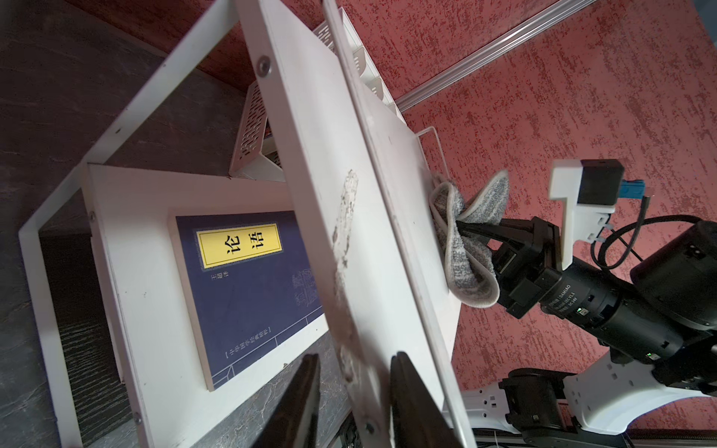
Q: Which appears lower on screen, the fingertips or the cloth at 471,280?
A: the fingertips
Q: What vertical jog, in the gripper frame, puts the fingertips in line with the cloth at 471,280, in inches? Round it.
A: down: 3
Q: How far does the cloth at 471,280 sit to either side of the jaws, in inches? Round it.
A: right: 4
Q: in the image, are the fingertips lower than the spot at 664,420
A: no
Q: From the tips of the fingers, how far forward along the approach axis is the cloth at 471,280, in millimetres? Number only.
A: 130
